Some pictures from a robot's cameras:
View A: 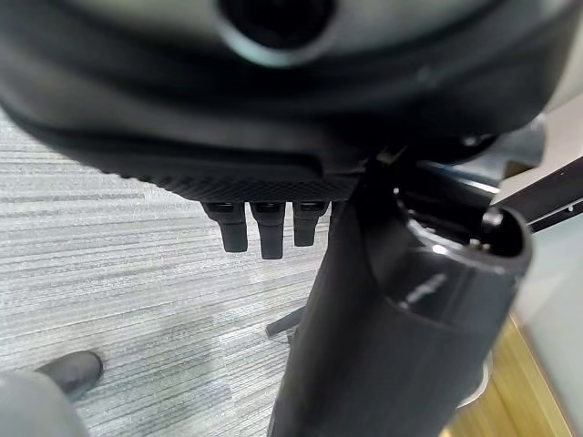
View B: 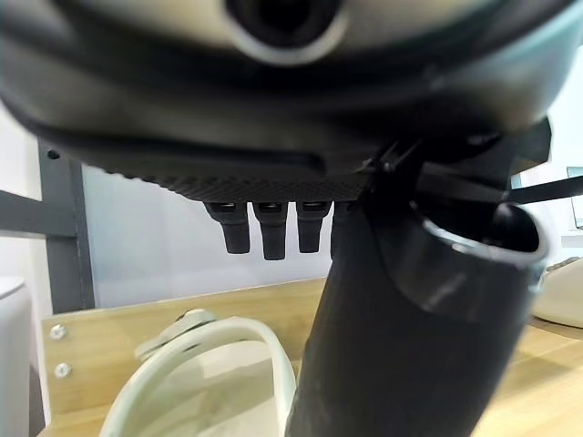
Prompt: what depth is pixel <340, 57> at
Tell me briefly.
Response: Along the camera's viewing axis, pixel <340, 57> is 0.048 m out.

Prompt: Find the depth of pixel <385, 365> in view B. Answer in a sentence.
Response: The distance between the lens and pixel <385, 365> in view B is 0.064 m.

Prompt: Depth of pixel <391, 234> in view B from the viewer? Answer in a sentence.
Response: Pixel <391, 234> in view B appears at a camera distance of 0.061 m.

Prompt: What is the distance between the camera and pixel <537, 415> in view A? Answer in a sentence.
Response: The distance from the camera to pixel <537, 415> in view A is 0.465 m.

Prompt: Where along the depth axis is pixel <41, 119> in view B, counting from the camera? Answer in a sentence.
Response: Pixel <41, 119> in view B appears at a camera distance of 0.051 m.

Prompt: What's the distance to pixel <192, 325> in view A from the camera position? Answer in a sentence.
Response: Looking through the camera, pixel <192, 325> in view A is about 0.537 m away.

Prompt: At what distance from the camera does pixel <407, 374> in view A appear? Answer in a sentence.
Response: The camera sees pixel <407, 374> in view A at a depth of 0.063 m.

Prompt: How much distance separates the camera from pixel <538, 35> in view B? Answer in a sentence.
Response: The distance between the lens and pixel <538, 35> in view B is 0.045 m.

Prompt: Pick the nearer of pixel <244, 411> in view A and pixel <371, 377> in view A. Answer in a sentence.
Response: For pixel <244, 411> in view A versus pixel <371, 377> in view A, closer to the camera is pixel <371, 377> in view A.

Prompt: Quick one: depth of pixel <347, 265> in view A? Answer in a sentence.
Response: The distance from the camera to pixel <347, 265> in view A is 0.067 m.

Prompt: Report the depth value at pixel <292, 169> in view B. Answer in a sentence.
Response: In camera coordinates, pixel <292, 169> in view B has a depth of 0.065 m.

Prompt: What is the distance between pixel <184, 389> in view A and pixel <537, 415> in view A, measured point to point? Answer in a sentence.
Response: A straight line from pixel <184, 389> in view A to pixel <537, 415> in view A would be 0.621 m long.

